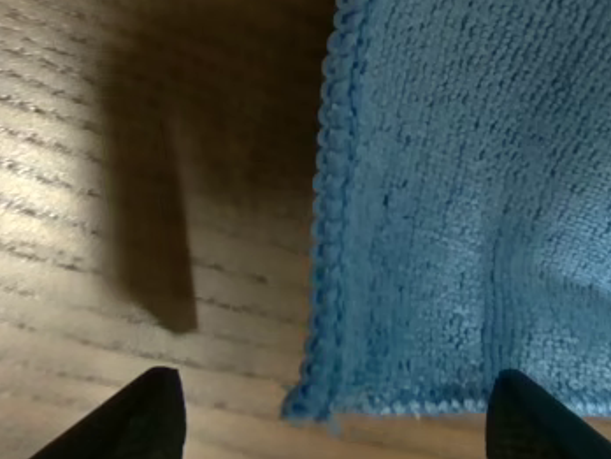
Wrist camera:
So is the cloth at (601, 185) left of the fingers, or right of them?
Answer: Hmm, right.
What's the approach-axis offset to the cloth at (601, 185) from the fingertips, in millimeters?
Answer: Something like 26 millimeters.
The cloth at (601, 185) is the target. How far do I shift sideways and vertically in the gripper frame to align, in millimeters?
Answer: Move 52 millimeters right and 27 millimeters up.
